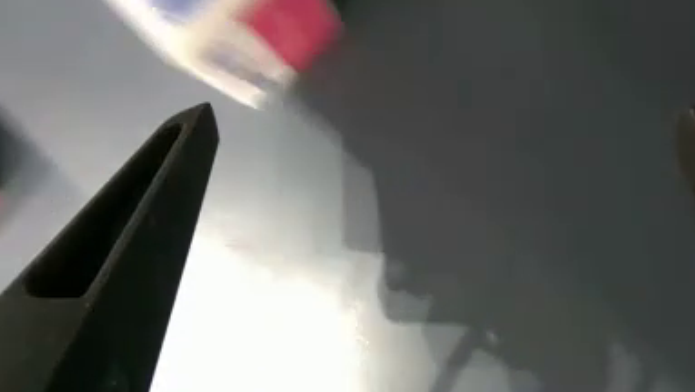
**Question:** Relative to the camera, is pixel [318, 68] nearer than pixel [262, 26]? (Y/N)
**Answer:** N

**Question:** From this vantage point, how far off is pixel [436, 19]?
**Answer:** Looks like 20.5 cm.

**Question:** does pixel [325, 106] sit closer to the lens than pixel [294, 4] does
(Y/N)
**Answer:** N

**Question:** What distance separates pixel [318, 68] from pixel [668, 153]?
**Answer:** About 12.5 cm.

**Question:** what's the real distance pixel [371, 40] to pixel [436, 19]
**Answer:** Estimated: 2.5 cm.

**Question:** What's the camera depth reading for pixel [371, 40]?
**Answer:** Depth: 20.9 cm.

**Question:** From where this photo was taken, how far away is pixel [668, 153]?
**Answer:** Roughly 19.3 cm.

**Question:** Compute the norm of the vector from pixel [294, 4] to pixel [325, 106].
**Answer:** roughly 4.5 cm

